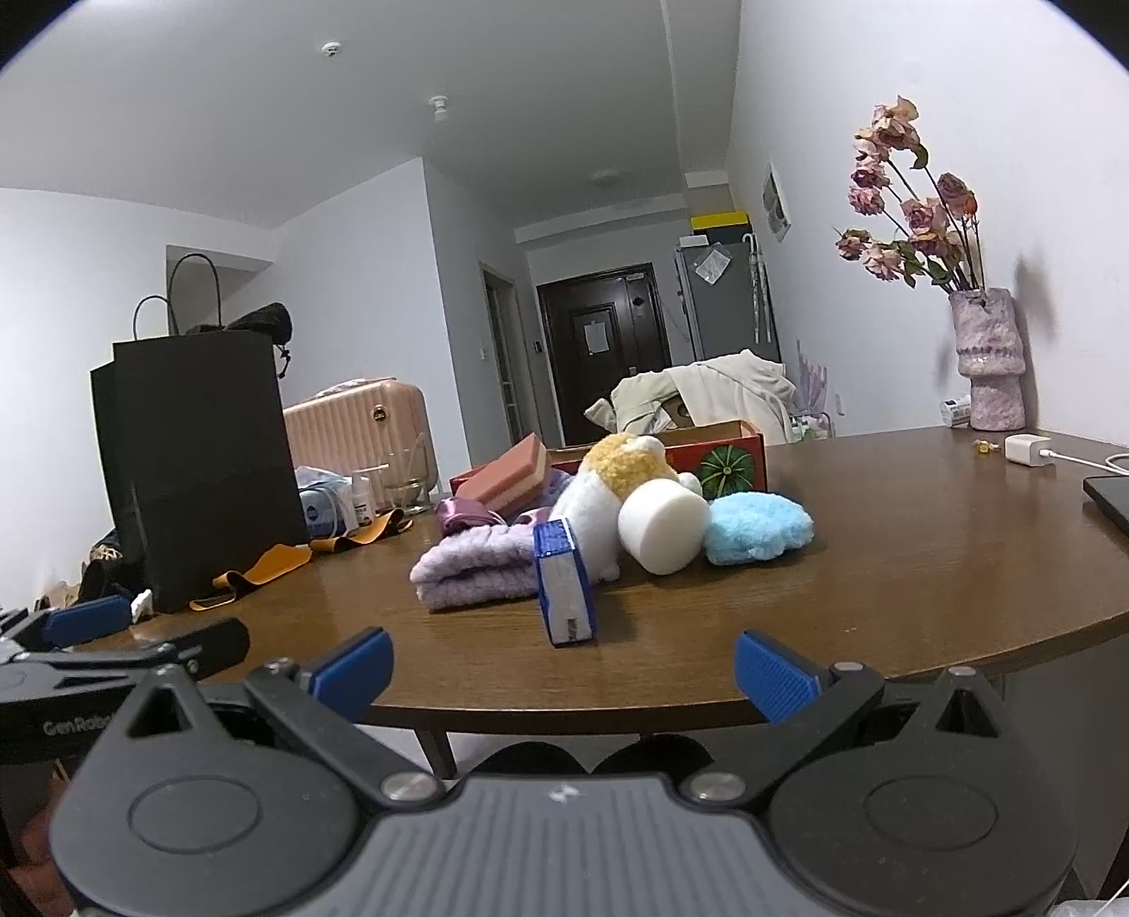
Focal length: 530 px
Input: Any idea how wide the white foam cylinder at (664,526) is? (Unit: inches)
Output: The real width of the white foam cylinder at (664,526) is roughly 2.3 in.
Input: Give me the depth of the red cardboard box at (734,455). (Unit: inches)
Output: The red cardboard box at (734,455) has a depth from the camera of 18.6 in.
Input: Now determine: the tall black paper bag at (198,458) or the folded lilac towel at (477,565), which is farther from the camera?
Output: Measured from the camera, the farther of the tall black paper bag at (198,458) and the folded lilac towel at (477,565) is the tall black paper bag.
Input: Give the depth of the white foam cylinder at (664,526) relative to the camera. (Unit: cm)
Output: The white foam cylinder at (664,526) is at a depth of 33.4 cm.
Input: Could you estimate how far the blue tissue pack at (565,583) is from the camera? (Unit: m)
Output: The estimated depth of the blue tissue pack at (565,583) from the camera is 0.272 m.
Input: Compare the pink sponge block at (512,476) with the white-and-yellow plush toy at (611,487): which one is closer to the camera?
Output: Of the pink sponge block at (512,476) and the white-and-yellow plush toy at (611,487), the camera is closer to the white-and-yellow plush toy.
